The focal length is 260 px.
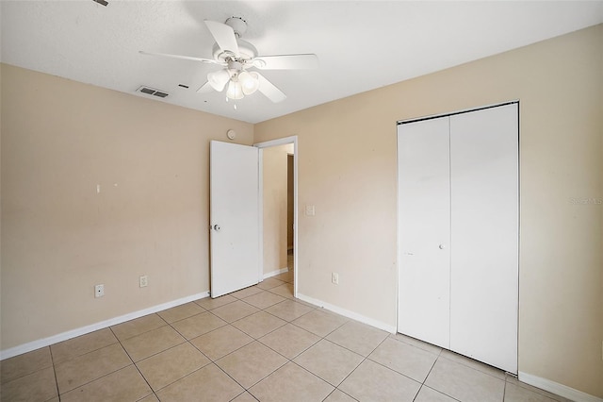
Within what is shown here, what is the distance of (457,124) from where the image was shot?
6.96ft

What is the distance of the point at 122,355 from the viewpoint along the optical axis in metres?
2.13

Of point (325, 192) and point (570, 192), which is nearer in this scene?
point (570, 192)

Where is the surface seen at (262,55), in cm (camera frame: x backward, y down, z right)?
(-196, -111, -30)

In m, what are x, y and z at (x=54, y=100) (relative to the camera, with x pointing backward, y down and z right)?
(-2.28, -0.89, -2.20)

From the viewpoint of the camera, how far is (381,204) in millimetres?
2535

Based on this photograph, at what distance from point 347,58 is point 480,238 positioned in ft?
5.76

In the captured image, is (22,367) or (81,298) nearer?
(22,367)

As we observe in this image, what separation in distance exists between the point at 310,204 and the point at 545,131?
84.9 inches

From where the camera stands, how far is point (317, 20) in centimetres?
158

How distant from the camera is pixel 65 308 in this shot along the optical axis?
7.71 feet

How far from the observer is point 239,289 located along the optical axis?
3.56 metres

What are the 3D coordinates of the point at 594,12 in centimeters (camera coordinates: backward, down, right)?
(-151, -110, 172)

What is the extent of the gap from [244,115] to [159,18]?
1924 millimetres

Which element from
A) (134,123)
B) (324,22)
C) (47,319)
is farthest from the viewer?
(134,123)

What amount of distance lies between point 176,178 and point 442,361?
3213mm

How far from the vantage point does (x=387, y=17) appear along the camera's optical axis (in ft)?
5.09

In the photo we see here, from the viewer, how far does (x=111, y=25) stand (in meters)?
1.62

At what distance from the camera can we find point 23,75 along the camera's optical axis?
2.13 m

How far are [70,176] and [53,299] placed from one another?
1.10m

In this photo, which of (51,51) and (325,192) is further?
(325,192)

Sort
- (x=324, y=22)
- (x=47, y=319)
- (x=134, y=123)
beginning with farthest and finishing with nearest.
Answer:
(x=134, y=123) > (x=47, y=319) > (x=324, y=22)

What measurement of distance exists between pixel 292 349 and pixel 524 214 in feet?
6.83
